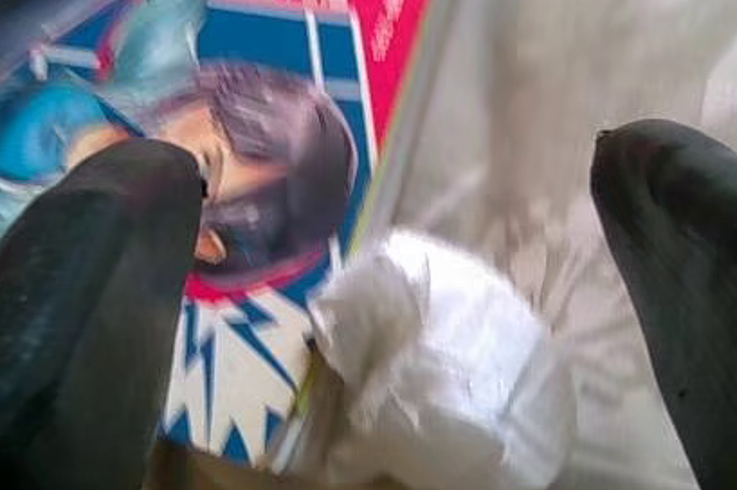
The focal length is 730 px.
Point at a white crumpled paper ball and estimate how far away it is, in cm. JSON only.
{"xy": [447, 370], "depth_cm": 12.0}
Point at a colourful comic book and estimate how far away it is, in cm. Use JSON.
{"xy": [96, 62], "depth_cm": 17.4}
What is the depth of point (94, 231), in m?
0.065
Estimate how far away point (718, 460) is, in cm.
7.3
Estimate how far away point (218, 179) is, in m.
0.156
